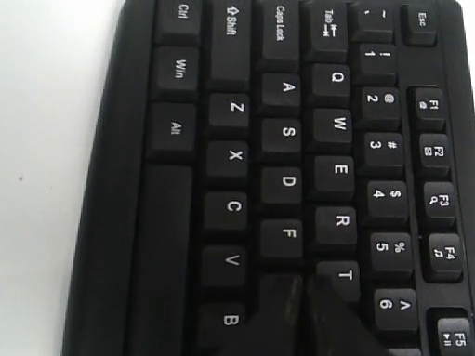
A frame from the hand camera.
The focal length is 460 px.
Prompt: Which direction, right or left, gets the keyboard at pixel (282, 138) over to the key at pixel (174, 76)?
Response: Left.

Prompt: With fingers that open to 4cm, is the key too wide for the gripper to close around it?
Response: No.

Prompt: Should the key go down or up in the frame in order to reach the keyboard at pixel (282, 138)?
Response: Down.

